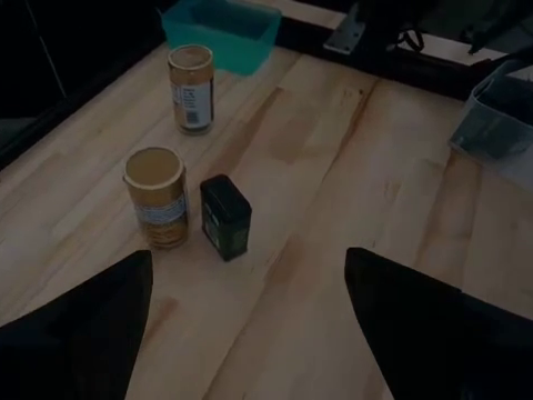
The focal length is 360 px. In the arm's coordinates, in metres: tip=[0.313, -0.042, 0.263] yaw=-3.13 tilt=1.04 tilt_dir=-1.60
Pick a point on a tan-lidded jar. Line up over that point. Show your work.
Tan-lidded jar: pixel (191, 56)
Going straight down, the gripper lands: below the image
Gap right in the image ≈ -0.035 m
Gap up in the image ≈ 0.389 m
Image right, in the arm's axes = (cos(yaw), sin(yaw)) = (cos(-3.13), sin(-3.13)) = (-1.000, -0.012)
Image up, in the arm's axes = (-sin(yaw), cos(yaw)) = (0.012, -1.000)
Move = gap right · image right + gap up · image up = -0.035 · (-1.000, -0.012) + 0.389 · (0.012, -1.000) = (0.040, -0.389) m
Goal = tip + move = (0.313, -0.042) + (0.040, -0.389) = (0.353, -0.431) m
Distance to move = √(0.040² + (-0.389)²) = 0.391 m
Already lined up (within 0.02 m)? 0.391 ≥ 0.02, so no
